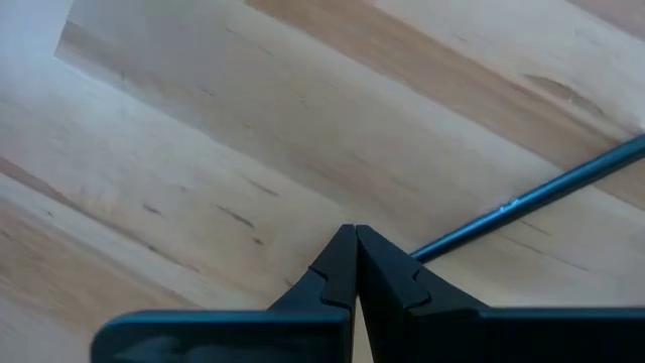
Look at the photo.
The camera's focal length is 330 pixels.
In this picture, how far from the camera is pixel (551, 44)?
about 95 millimeters
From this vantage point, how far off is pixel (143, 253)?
about 109 millimeters
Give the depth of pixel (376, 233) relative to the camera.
about 97 millimeters
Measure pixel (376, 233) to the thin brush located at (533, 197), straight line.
about 51 millimeters
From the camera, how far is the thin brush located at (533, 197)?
about 102 millimeters
